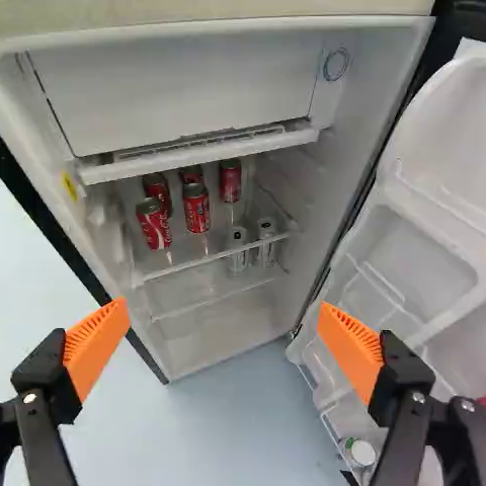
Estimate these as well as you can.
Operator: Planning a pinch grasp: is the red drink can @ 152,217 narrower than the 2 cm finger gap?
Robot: No
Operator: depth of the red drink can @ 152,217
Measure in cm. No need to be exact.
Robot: 47 cm
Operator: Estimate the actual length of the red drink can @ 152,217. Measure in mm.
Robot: 109 mm
